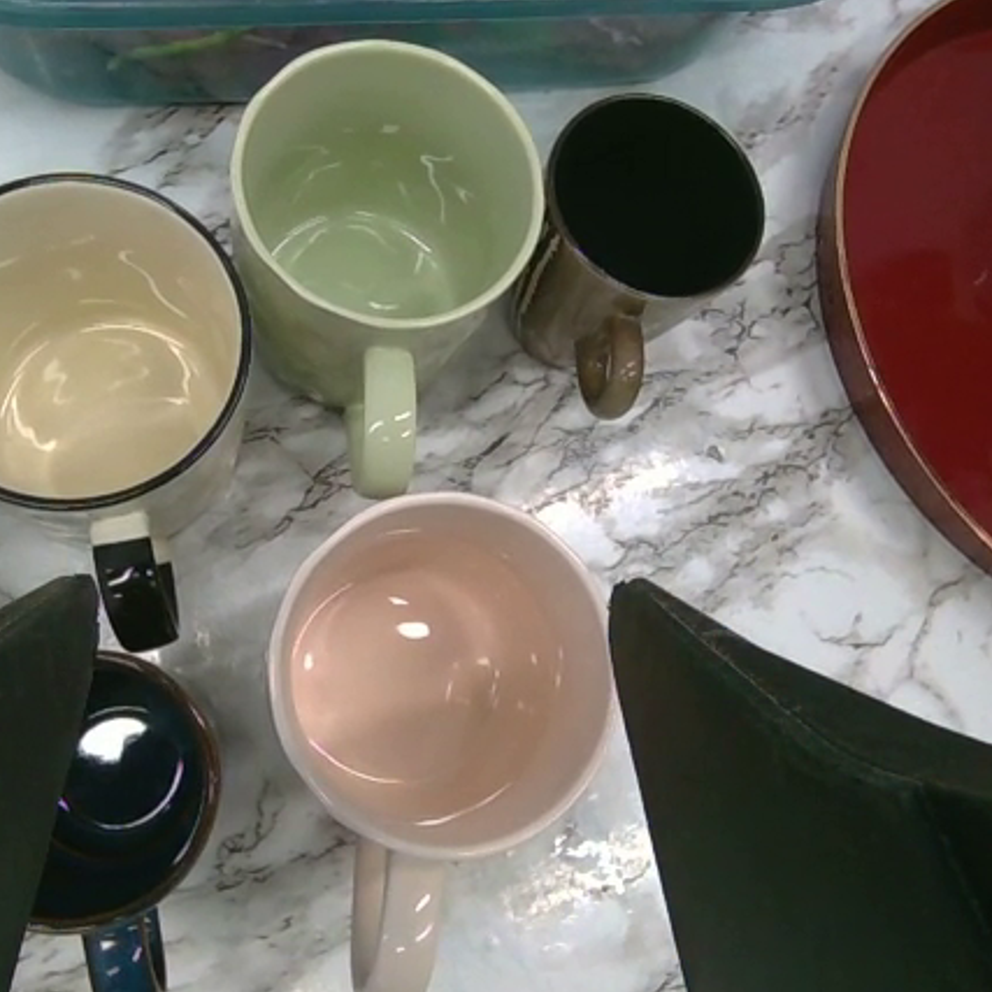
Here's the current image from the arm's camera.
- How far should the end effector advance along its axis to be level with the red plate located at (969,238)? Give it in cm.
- 24.3 cm
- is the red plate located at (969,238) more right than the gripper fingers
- Yes
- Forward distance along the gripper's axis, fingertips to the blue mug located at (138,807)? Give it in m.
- 0.017 m
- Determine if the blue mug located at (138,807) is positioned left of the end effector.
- Yes
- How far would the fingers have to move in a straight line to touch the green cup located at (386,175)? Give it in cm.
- 19.6 cm
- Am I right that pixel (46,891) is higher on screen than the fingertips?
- No
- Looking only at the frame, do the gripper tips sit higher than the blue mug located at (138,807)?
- Yes
